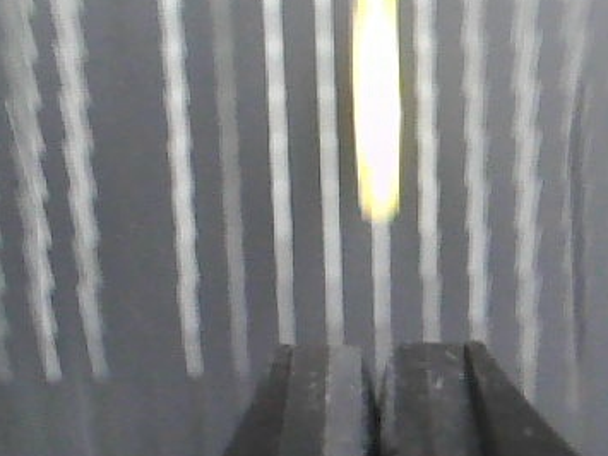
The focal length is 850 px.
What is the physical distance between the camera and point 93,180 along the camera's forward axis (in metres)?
0.279

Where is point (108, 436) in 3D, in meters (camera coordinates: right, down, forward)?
(-0.065, 0.070, 0.297)

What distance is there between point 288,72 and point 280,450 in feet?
0.633

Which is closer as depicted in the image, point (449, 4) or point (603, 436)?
point (449, 4)

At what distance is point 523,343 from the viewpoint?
0.914 feet

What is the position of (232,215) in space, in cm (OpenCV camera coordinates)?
(-2.3, -0.4, 27.8)

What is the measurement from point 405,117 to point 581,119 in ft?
0.185

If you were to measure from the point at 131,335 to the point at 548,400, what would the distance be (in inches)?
5.52

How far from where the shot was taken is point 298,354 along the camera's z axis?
107 millimetres

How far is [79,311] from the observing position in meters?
0.288

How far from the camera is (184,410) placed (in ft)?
0.960

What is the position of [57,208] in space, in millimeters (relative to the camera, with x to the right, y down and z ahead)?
(-79, -7, 282)

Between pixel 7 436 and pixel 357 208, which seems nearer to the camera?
pixel 357 208

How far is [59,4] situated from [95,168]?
0.172 ft

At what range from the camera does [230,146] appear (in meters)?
0.273

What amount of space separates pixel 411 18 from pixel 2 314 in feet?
0.538

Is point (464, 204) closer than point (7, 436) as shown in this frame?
Yes

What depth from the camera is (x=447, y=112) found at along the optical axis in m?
0.266

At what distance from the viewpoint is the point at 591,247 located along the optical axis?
0.889ft

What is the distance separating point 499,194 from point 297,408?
0.188m

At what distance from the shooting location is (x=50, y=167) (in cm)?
27.9
